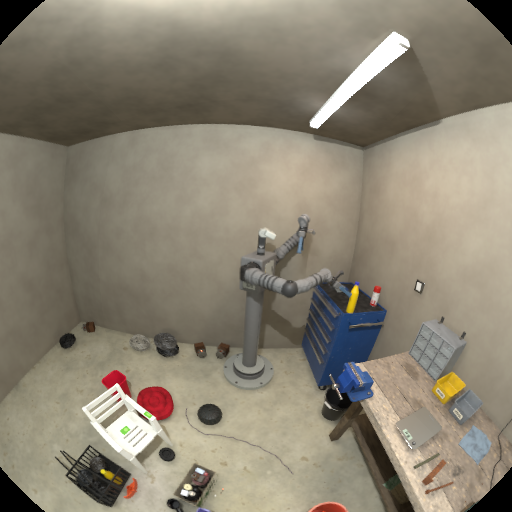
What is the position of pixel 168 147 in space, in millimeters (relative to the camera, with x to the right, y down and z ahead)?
(-880, -1091, 1674)

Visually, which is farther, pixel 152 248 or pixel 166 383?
pixel 152 248

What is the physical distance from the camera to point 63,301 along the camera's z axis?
175.1 cm

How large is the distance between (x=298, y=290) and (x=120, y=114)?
2.024 m

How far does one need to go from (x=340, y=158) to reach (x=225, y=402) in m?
2.655

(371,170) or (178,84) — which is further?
(371,170)

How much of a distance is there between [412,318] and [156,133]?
9.261 ft

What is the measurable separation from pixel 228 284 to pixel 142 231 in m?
1.086

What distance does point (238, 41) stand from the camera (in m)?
0.539

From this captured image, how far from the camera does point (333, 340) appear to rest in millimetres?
1458

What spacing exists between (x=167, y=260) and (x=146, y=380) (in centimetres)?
129.6

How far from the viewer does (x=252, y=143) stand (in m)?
1.727

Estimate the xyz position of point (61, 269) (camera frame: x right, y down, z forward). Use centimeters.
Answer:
(-256.6, 17.8, 174.4)

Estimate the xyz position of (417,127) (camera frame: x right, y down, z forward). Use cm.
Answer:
(124.4, -98.9, 95.0)

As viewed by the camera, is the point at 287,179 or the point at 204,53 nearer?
the point at 204,53

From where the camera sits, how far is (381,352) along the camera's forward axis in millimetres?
1370

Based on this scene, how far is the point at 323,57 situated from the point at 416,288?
1.538m

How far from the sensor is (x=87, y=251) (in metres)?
1.867

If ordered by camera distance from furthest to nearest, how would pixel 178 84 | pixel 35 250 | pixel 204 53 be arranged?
pixel 35 250, pixel 178 84, pixel 204 53

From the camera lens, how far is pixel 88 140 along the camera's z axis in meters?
1.524

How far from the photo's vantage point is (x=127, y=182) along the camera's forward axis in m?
1.724

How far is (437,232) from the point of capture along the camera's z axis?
92.6 cm

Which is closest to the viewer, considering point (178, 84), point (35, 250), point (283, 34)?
point (283, 34)
